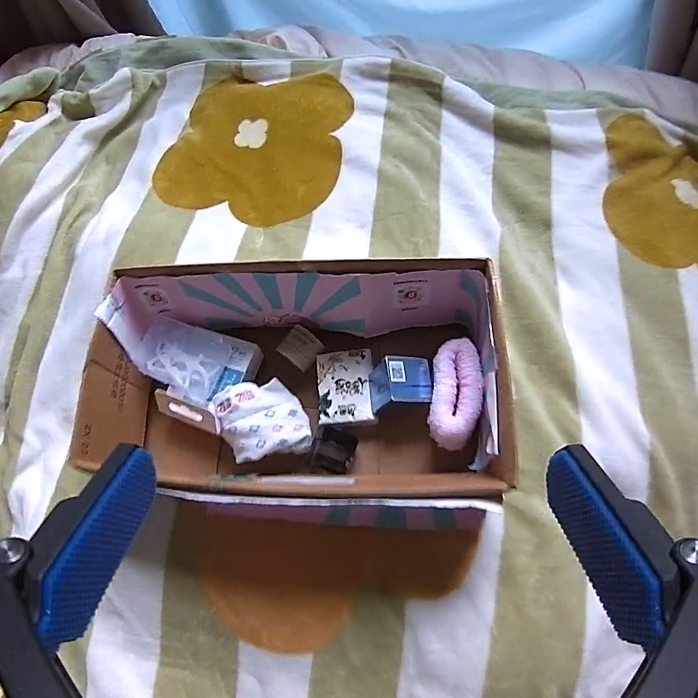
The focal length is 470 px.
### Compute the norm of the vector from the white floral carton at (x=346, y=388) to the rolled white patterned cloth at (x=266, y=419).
72 millimetres.

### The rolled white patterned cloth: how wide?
71 millimetres.

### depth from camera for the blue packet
357 millimetres.

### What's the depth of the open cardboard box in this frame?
397 millimetres.

